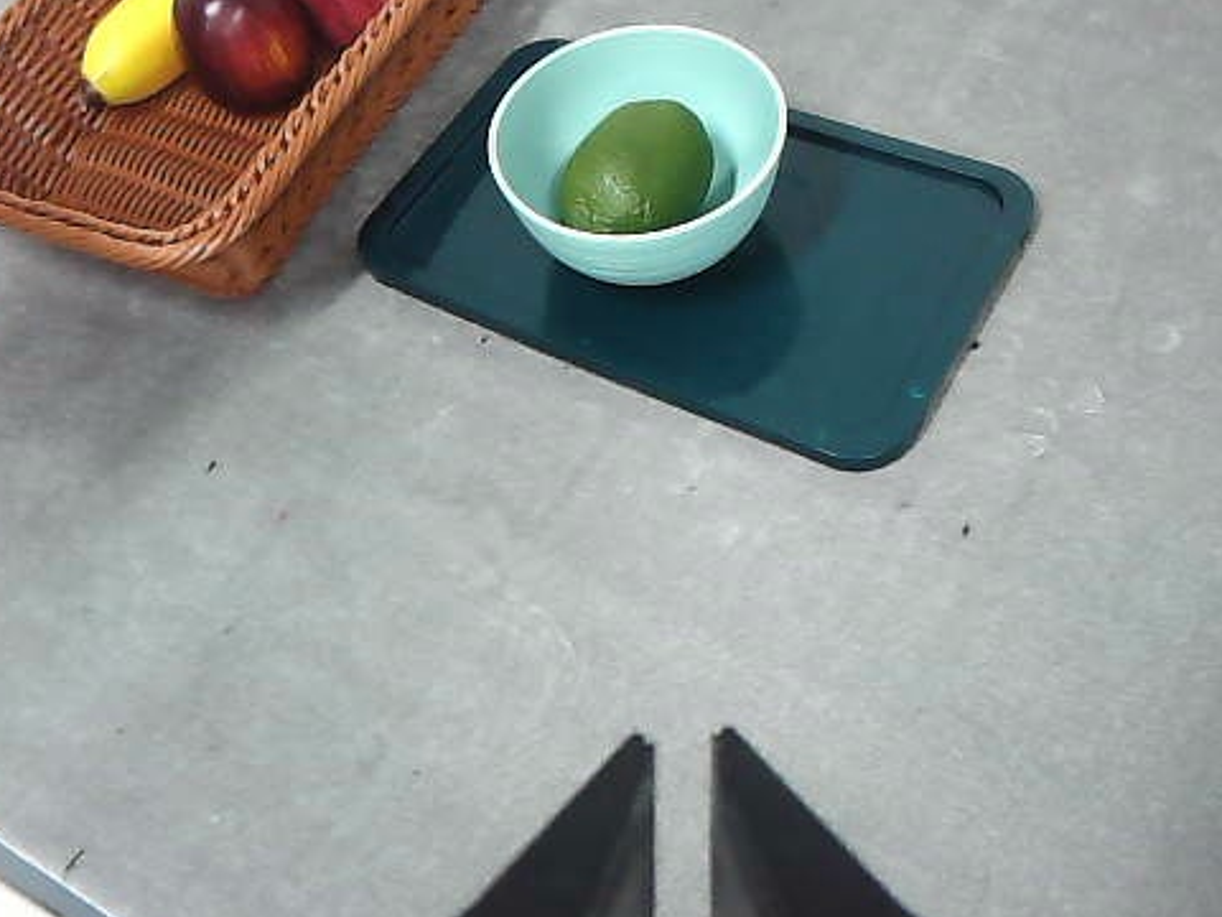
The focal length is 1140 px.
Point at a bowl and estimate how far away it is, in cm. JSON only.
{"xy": [724, 85], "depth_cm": 48.4}
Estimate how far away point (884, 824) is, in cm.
36.7
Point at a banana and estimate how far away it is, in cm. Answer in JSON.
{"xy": [161, 24], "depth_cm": 54.1}
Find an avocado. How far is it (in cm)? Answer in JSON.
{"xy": [635, 166], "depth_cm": 45.9}
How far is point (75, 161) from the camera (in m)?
0.562
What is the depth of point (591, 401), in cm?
46.8
